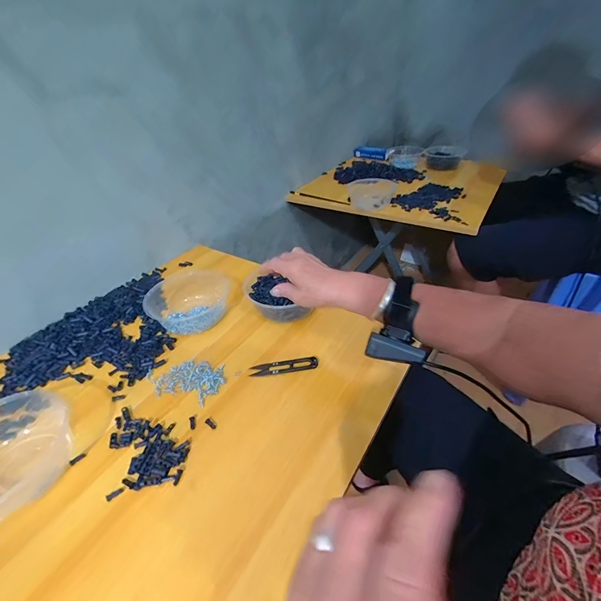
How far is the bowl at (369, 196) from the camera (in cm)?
92.5
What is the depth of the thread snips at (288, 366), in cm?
46.7
